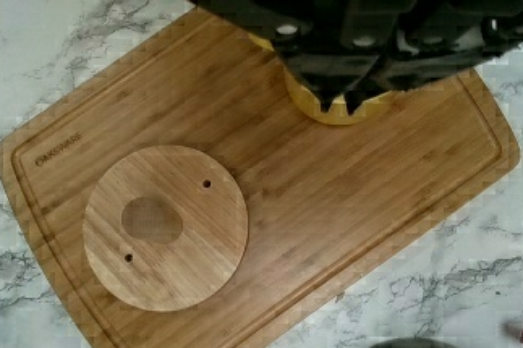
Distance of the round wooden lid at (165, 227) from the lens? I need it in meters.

~0.377 meters

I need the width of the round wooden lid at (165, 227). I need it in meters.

~0.140 meters

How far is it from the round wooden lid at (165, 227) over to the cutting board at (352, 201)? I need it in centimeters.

~17.0 centimeters

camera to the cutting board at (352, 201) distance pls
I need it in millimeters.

~446 millimeters

